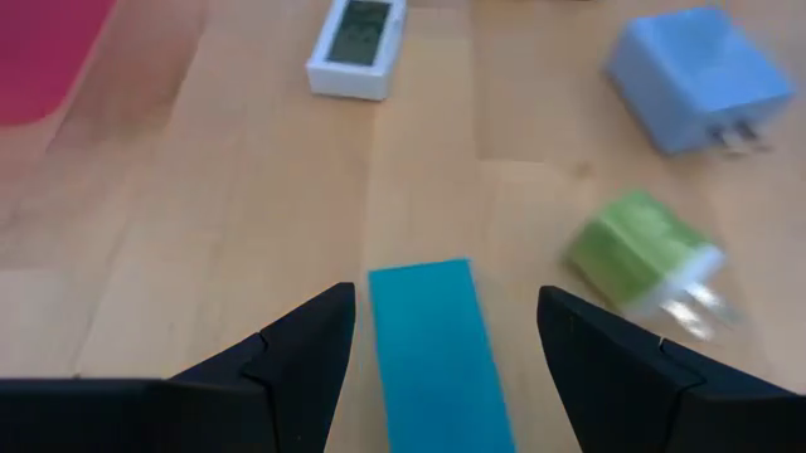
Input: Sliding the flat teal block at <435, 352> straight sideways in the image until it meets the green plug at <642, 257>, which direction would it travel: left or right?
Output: right
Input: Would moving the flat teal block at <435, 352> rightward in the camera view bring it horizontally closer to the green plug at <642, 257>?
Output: yes
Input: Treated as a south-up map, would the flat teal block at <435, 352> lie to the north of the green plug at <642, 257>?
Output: yes
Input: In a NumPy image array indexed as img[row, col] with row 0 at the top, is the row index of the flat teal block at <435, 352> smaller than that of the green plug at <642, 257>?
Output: no
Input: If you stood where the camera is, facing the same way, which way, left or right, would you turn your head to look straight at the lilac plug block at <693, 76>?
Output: right
